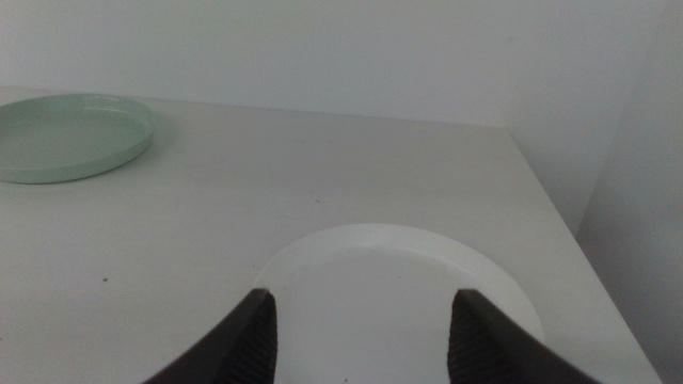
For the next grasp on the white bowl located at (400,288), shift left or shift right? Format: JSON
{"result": "right"}

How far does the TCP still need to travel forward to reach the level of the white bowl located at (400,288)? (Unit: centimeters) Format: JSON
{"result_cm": 21}

